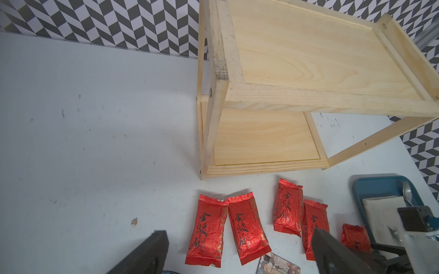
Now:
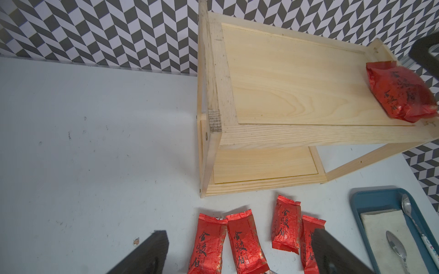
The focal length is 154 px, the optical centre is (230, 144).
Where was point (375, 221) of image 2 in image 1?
[377, 206]
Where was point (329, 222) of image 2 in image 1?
[330, 208]
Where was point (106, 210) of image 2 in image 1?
[102, 190]
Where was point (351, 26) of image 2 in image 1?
[357, 8]
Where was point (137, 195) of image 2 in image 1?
[135, 175]
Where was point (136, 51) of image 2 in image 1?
[133, 29]
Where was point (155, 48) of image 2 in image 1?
[153, 26]
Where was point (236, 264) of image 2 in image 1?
[238, 245]
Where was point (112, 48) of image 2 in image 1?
[108, 25]
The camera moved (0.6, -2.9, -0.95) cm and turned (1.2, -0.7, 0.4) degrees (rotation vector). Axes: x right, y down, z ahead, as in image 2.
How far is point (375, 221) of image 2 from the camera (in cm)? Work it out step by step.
Same point in image 1: (377, 206)
Lens distortion: small, but non-square pixels can throw off triangulation
Depth by eye: about 36.4 cm
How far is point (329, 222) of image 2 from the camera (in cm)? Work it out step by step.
Same point in image 1: (330, 208)
Lens distortion: small, but non-square pixels can throw off triangulation
Depth by eye: about 35.5 cm
